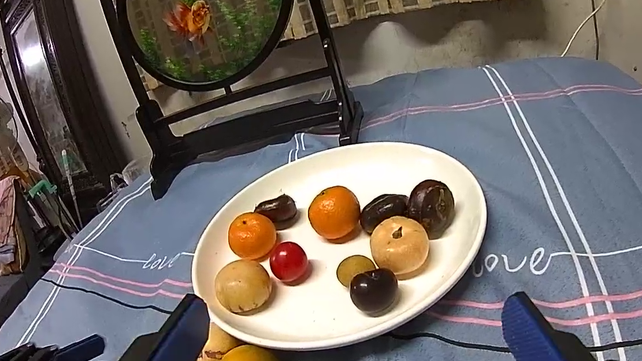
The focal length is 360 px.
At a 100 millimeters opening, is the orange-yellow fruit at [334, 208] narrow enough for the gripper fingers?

Yes.

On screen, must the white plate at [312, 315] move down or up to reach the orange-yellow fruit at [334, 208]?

Up.

